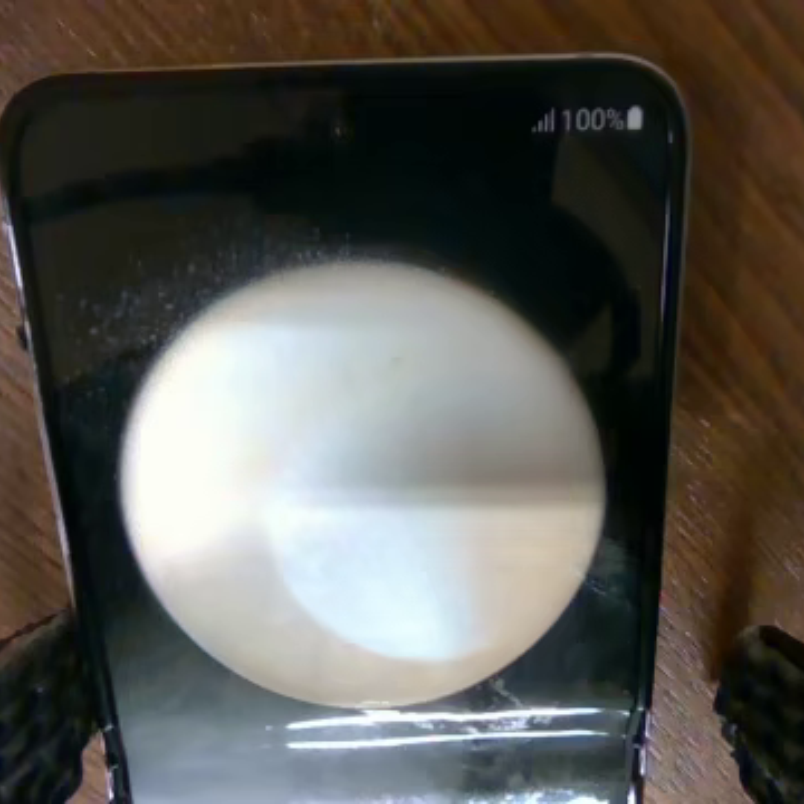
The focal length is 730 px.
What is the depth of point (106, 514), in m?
0.085
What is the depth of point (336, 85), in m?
0.074
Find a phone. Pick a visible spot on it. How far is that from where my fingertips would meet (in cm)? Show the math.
Where the fingertips would meet: pixel (420, 660), depth ≈ 9.5 cm
Phone: pixel (423, 204), depth ≈ 7.7 cm
Ahead = object depth - fingertip depth = 7.7 - 9.5 = -1.8 cm
Right of the fingertips ≈ 0.1 cm
Down from the fingertips ≈ -5.5 cm
Total distance = √(ahead² + right² + down²) = √((-1.8)² + 0.1² + (-5.5)²) = 5.8 cm
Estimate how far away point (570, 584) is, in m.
0.088
